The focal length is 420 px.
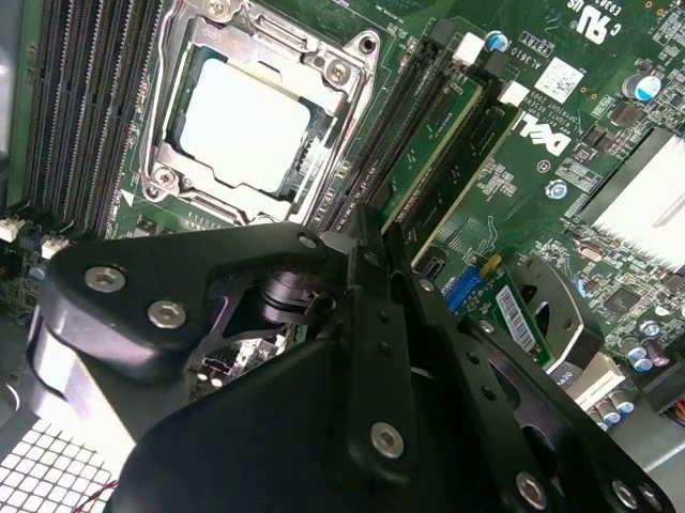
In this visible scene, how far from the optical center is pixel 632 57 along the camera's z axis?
0.475 feet

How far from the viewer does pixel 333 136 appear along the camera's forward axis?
16.3 cm

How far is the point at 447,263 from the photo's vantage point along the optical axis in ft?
0.621

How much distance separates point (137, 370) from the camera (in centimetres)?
6.6

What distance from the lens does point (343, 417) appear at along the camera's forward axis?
0.065 m

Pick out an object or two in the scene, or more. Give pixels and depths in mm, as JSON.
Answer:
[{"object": "processor", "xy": [241, 122], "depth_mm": 160}]

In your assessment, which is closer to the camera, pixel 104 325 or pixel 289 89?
pixel 104 325

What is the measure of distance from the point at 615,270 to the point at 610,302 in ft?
0.055

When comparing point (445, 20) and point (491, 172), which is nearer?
point (445, 20)

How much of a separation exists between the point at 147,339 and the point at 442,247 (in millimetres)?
144

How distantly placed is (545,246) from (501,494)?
142 millimetres

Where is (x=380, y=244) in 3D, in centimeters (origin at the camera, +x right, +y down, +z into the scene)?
(1.3, -0.3, 13.6)

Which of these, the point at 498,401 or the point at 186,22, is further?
the point at 186,22

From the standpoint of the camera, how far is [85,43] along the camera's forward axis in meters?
0.156

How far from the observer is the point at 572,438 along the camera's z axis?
89 millimetres

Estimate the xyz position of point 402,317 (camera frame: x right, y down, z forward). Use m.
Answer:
(0.014, 0.015, 0.096)

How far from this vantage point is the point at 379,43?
0.149 meters

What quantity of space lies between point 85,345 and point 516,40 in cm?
15.6
